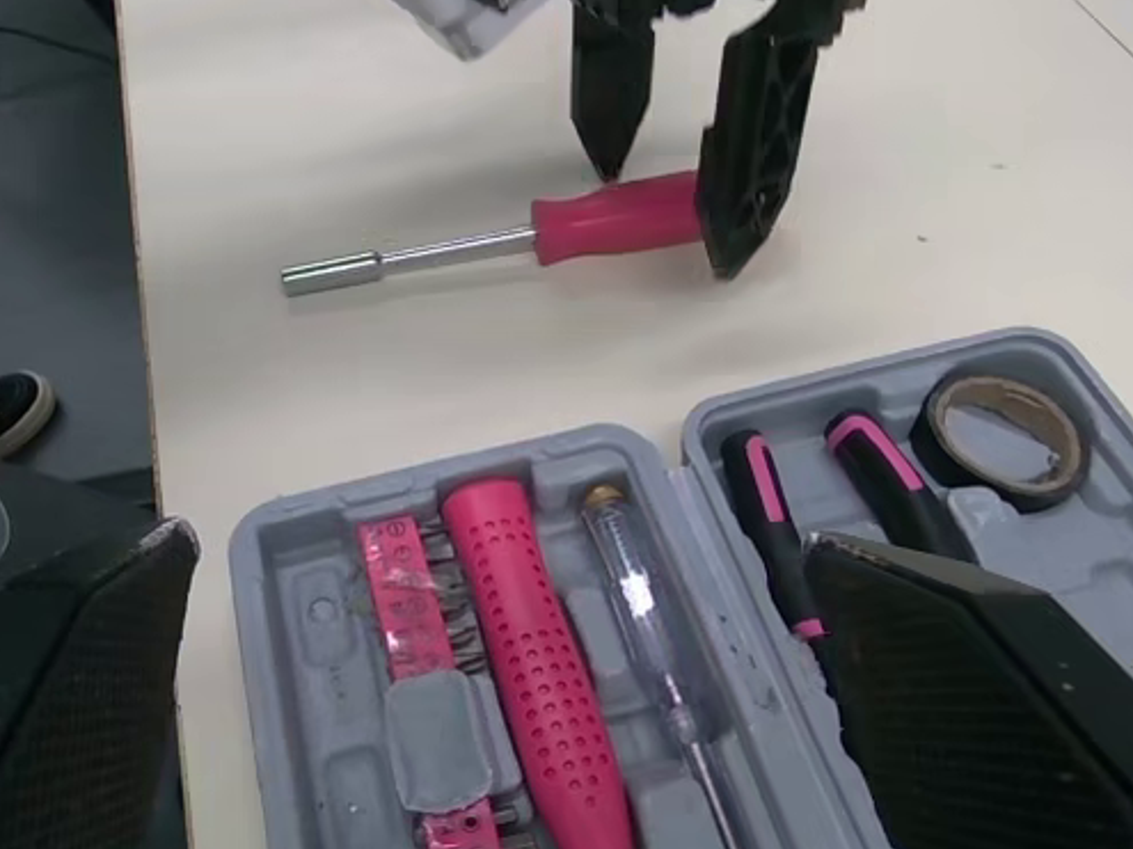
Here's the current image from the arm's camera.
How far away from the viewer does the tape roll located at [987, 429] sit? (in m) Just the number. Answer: 0.25
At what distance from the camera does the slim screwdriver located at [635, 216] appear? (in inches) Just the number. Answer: 12
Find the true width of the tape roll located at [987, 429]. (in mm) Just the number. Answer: 46
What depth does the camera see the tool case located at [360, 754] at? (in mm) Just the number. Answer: 223
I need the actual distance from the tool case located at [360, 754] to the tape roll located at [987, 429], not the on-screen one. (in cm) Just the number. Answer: 20
